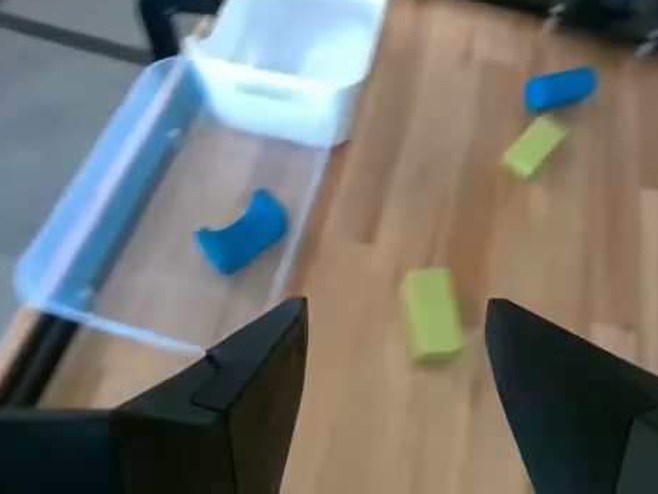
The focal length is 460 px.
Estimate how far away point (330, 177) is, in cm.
39.0
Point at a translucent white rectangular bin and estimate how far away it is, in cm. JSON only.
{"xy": [113, 271], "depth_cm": 32.9}
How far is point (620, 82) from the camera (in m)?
0.482
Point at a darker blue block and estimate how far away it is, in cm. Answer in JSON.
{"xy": [231, 244], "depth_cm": 32.7}
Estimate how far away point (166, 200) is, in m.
0.359
